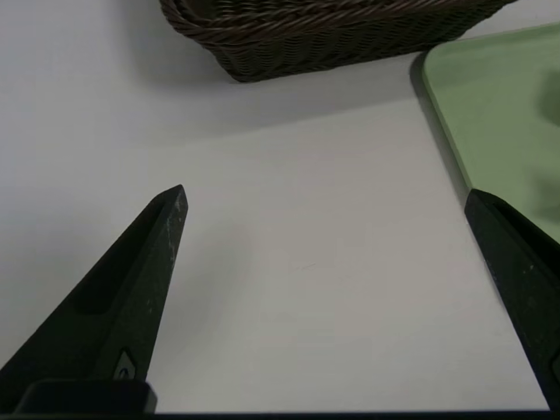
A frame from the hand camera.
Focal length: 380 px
Q: The tray at (511, 148) is less than 9 in from camera, true?
(1) Yes (2) No
A: 2
Q: In terms of depth, which comes first from the camera: pixel (332, 377) or pixel (73, 356)?
(1) pixel (73, 356) (2) pixel (332, 377)
A: 1
Q: Which is the far one, pixel (82, 223) or pixel (21, 24)?
(1) pixel (21, 24) (2) pixel (82, 223)
A: 1
